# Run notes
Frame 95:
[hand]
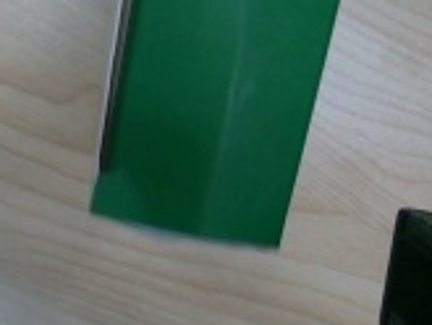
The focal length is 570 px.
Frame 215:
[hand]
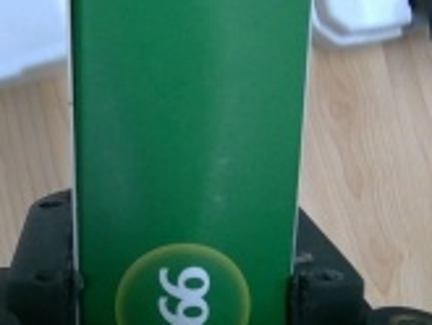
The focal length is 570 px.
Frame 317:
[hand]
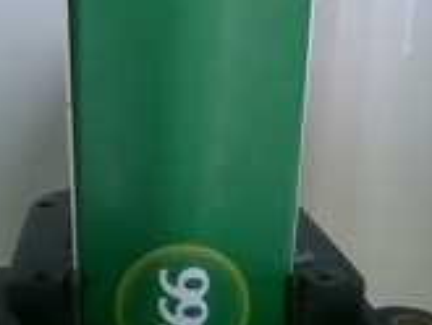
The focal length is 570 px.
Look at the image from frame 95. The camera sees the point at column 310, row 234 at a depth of 23.6cm.
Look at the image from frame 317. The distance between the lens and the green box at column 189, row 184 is 7.3cm.
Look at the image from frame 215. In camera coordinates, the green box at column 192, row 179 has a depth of 7.4cm.
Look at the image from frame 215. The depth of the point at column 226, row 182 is 7.5cm.
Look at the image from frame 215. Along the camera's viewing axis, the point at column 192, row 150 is 7.3cm out.
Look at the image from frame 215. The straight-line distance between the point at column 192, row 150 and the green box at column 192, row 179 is 0.4cm.
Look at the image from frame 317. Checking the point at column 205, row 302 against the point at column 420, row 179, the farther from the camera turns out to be the point at column 420, row 179.
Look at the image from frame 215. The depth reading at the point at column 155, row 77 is 7.1cm.
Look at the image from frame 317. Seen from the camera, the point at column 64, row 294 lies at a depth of 7.3cm.
